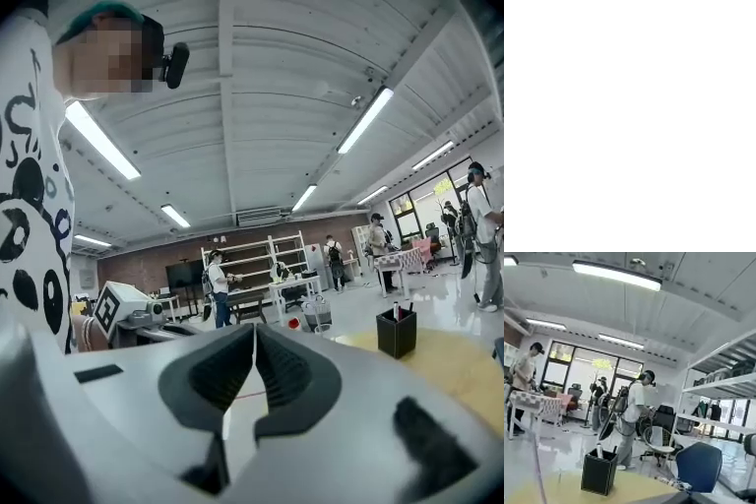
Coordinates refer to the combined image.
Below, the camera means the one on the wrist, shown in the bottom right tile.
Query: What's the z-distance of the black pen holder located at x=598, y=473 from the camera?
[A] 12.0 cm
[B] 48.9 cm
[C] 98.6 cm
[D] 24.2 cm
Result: [B]
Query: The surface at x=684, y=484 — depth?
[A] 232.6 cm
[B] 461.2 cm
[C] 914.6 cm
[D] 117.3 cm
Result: [D]
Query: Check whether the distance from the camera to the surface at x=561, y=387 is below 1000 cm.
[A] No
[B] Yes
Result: [B]
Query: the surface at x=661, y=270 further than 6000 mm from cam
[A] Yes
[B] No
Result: [B]
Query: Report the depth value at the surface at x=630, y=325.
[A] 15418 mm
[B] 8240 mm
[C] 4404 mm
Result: [C]
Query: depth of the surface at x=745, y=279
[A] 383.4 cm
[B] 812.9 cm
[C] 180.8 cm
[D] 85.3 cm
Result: [C]
